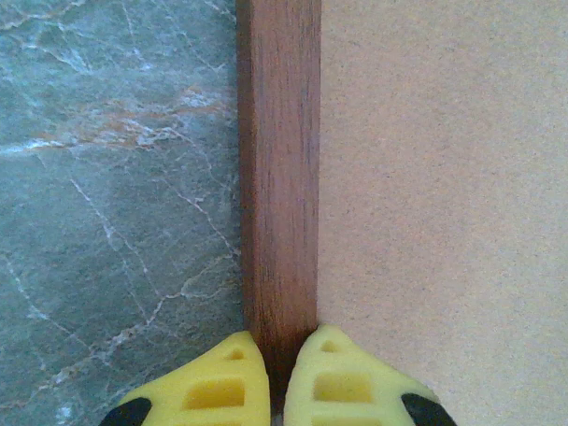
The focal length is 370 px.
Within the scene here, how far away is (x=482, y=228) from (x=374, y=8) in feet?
0.240

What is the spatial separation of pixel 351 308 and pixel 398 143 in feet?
0.160

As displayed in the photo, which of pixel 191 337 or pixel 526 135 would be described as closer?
pixel 191 337

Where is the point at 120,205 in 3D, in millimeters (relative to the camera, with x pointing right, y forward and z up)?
(-38, 84, 2)

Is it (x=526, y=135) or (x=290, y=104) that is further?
(x=526, y=135)

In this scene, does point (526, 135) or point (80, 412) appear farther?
point (526, 135)

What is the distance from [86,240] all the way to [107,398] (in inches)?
1.61

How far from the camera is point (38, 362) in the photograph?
0.276ft

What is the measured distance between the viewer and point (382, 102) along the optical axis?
98 mm

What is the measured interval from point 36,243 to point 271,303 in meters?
0.054

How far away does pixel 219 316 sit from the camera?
0.096 metres

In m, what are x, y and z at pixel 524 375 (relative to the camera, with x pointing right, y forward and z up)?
(0.089, 0.134, -0.060)

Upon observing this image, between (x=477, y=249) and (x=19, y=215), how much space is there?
126 mm

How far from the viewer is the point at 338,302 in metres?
0.105

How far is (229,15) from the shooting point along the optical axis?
0.276ft

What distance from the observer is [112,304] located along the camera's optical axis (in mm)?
87

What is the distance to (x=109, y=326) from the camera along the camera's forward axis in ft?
0.288

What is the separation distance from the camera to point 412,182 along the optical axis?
106 millimetres

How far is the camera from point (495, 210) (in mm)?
117

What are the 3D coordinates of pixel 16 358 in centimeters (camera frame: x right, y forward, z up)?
(-6.2, 8.3, -3.3)

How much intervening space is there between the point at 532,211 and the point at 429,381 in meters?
0.066
